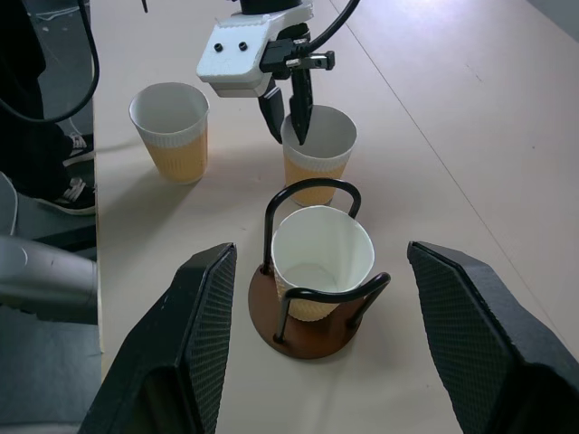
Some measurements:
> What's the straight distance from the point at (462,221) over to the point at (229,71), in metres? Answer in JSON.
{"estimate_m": 0.30}
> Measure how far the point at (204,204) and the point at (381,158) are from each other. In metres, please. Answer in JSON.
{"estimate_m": 0.22}
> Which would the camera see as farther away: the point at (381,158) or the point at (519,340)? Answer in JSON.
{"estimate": "point at (381,158)"}
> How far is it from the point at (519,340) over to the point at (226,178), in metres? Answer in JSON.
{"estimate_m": 0.36}
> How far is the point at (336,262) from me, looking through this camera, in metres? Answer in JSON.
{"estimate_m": 0.32}
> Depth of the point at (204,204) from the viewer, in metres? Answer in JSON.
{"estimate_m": 0.38}
